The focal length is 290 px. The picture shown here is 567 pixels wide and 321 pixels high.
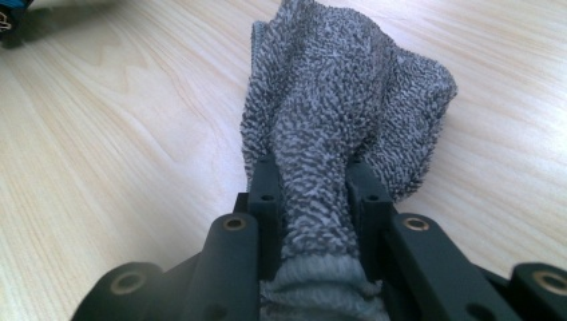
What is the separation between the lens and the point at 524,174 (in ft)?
0.451

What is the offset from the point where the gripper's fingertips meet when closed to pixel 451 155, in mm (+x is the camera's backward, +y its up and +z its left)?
(-34, 9, -76)

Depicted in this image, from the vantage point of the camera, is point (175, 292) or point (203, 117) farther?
point (203, 117)

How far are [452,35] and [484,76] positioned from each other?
4.1 cm

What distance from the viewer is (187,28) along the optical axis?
0.220m

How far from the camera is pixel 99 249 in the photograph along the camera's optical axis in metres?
0.134

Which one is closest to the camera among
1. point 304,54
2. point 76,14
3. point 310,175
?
point 310,175

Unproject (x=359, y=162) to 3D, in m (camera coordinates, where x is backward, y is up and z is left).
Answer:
(-0.096, -0.001, -0.025)

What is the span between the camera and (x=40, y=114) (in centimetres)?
18.4

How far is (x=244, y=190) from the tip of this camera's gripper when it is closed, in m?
0.043

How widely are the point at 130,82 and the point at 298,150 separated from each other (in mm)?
158

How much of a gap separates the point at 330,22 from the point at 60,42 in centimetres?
22.7

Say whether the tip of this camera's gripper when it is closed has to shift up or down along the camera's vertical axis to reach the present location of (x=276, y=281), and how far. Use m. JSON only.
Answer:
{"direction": "down", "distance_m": 0.024}

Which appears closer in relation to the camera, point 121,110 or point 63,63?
point 121,110

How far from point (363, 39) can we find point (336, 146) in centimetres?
3.9

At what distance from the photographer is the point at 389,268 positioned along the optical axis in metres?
0.069

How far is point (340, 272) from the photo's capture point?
0.225 ft

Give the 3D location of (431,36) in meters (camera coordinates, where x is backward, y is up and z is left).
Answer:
(-0.195, 0.083, -0.100)

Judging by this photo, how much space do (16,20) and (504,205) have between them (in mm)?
331

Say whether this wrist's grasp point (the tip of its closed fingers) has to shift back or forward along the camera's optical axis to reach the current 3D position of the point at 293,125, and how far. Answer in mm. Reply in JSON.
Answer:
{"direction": "back", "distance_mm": 21}

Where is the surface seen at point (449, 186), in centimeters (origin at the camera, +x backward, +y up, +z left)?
(-13.7, -1.3, -7.9)

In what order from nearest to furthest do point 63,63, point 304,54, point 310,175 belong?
point 310,175 < point 304,54 < point 63,63

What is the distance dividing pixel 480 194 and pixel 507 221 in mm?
15

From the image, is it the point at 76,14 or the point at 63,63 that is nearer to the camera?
the point at 63,63

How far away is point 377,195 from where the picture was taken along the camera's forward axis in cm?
7.7

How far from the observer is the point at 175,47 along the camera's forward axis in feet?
0.687

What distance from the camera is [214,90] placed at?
18.3cm
